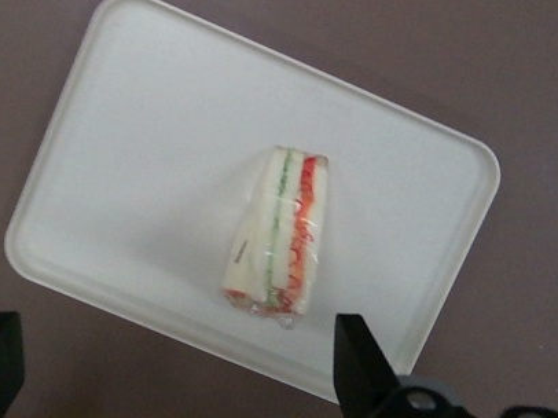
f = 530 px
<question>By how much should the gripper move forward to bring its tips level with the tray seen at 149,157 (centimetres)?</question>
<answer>30.1</answer>
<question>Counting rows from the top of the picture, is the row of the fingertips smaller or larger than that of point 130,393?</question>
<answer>smaller</answer>
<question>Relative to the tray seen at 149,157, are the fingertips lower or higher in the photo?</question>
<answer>lower</answer>
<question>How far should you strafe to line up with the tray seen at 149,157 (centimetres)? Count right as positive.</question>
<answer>-4.9</answer>
